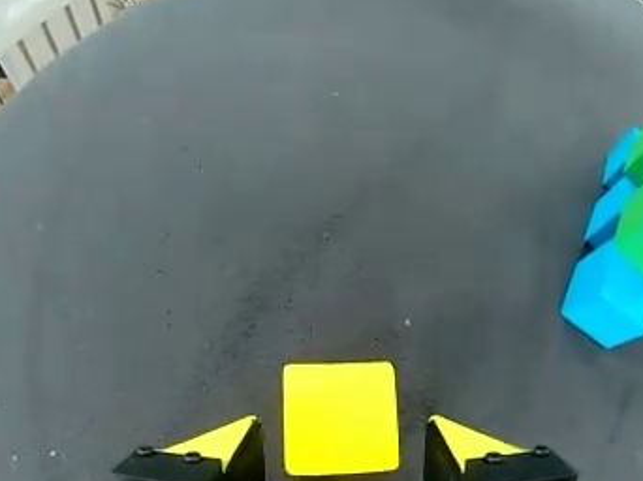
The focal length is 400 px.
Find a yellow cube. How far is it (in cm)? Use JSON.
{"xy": [339, 406], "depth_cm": 10.0}
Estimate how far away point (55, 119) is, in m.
0.159
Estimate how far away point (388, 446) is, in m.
0.097
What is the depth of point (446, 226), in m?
0.161
